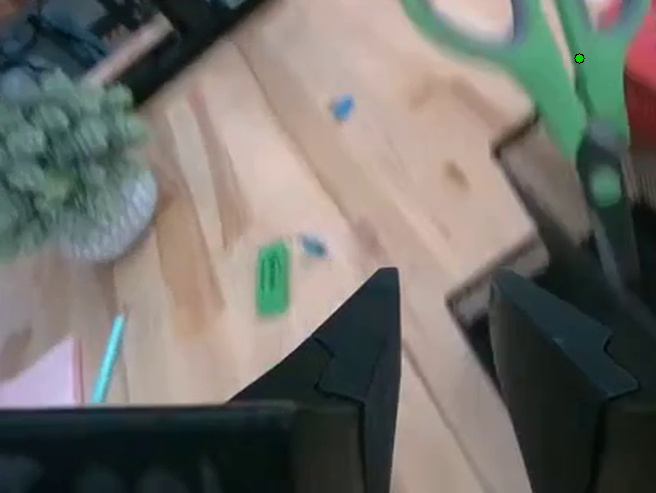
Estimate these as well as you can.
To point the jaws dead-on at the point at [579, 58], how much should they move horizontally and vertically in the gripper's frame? Just 4.6 cm right and 3.8 cm up.
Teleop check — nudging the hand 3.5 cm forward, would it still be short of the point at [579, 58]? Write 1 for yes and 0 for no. 1
